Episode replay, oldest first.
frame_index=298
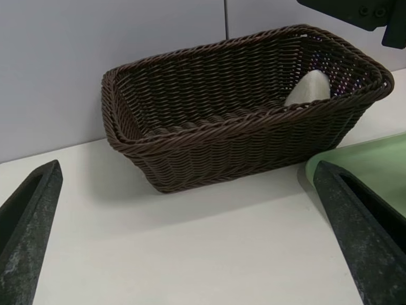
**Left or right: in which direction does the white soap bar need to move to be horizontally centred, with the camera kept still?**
left

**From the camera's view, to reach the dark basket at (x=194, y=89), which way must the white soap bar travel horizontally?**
left

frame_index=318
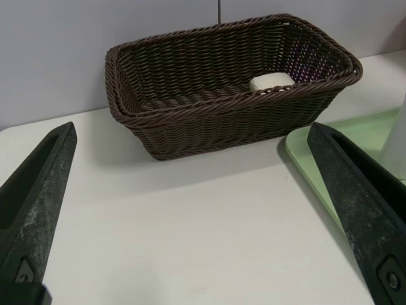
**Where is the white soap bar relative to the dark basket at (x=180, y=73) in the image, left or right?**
right

